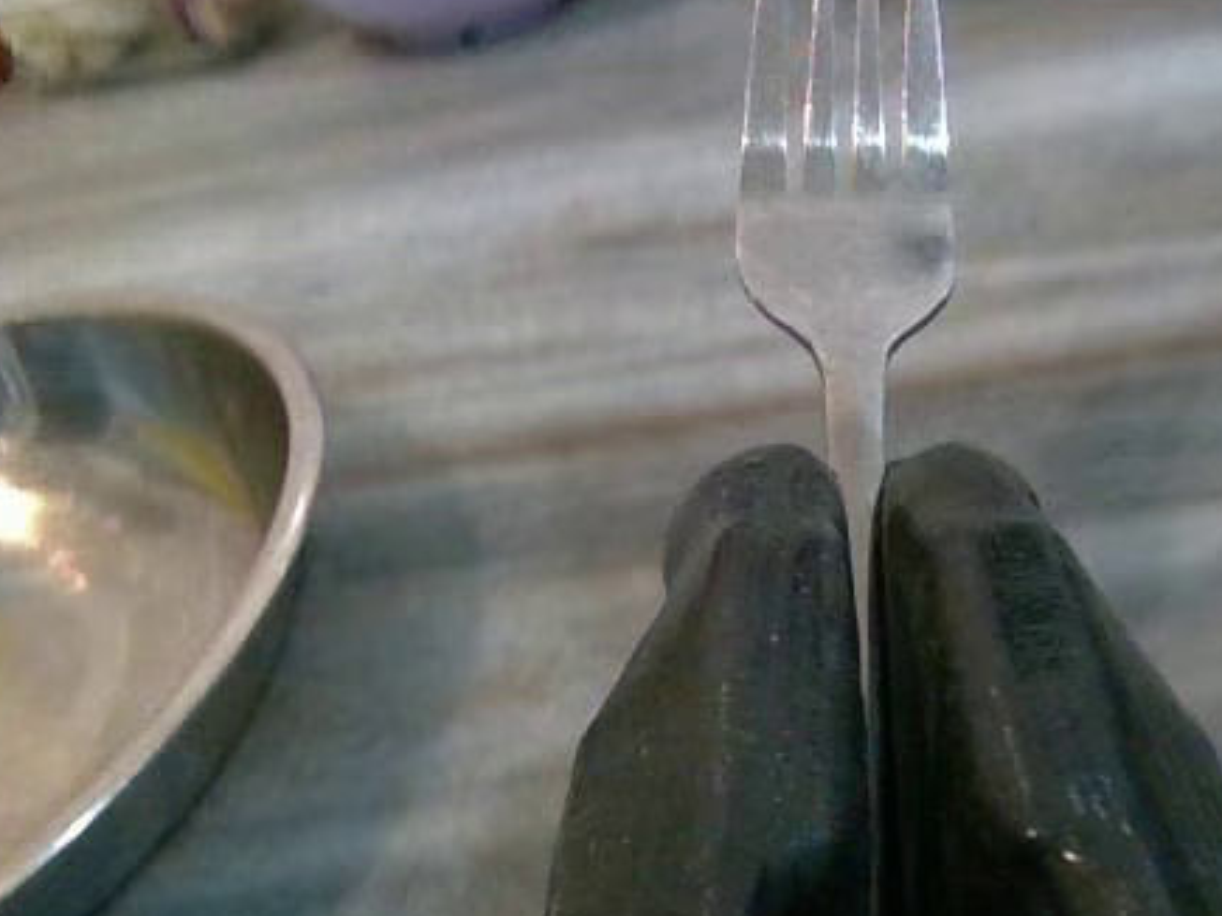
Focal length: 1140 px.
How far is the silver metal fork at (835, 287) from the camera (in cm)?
13.0
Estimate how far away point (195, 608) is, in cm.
17.1
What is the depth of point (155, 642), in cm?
16.8
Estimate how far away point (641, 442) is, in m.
0.198
